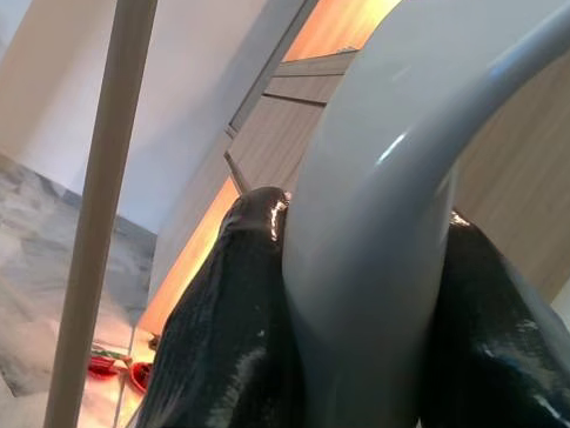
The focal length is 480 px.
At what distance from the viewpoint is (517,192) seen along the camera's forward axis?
0.869 m

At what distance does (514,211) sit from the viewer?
87.8cm

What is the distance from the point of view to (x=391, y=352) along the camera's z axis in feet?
0.209

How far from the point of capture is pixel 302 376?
0.062 metres

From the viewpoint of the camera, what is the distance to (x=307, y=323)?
0.199ft

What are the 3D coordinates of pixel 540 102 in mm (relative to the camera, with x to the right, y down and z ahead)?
(442, -194, 832)

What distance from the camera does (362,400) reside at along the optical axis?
64 millimetres

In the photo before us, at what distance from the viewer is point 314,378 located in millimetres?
62

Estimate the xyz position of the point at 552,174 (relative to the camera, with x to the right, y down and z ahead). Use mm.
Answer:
(482, -72, 870)

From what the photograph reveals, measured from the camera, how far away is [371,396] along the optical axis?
0.212 feet

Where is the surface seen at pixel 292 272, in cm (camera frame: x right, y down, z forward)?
(0.1, 0.7, 6.2)

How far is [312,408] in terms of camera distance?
0.064 metres

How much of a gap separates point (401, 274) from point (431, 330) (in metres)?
0.011
